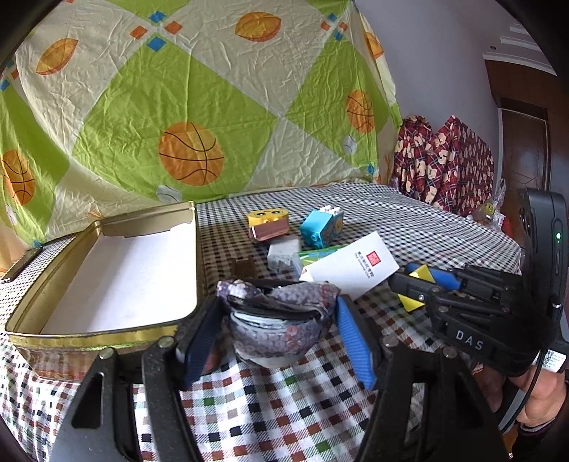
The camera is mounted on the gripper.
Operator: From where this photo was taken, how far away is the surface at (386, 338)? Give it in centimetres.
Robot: 7.4
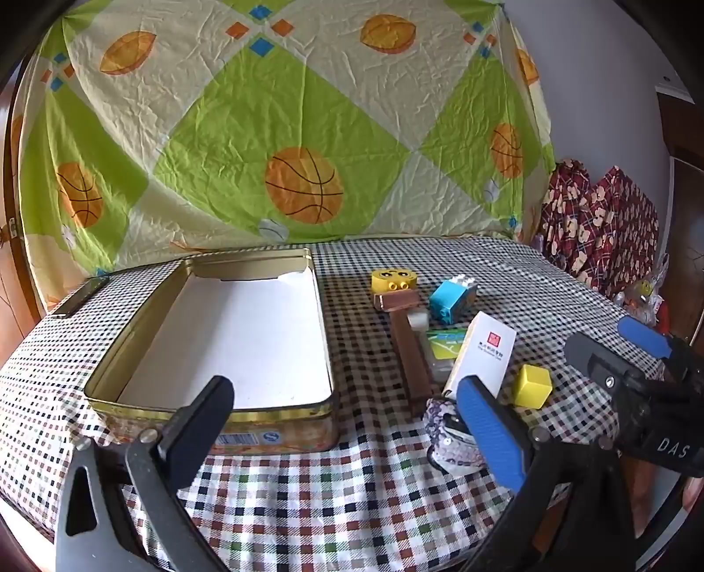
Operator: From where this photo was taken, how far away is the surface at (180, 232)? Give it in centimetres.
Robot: 47.7
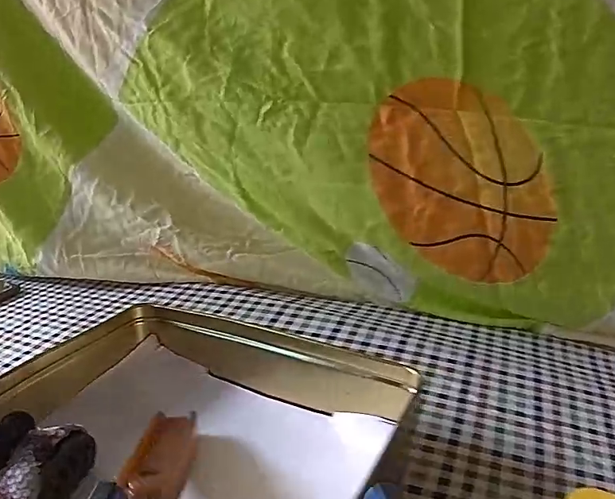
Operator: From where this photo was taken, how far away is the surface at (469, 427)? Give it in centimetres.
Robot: 28.0
